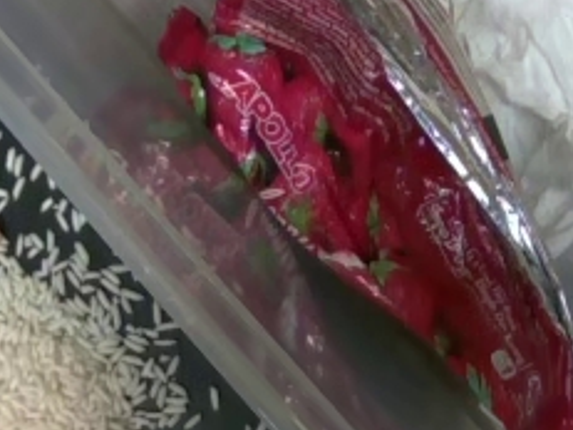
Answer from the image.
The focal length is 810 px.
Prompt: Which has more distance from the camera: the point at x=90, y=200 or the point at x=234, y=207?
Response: the point at x=234, y=207

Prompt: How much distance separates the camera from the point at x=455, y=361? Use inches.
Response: 6.2 inches

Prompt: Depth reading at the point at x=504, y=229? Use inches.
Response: 6.5 inches

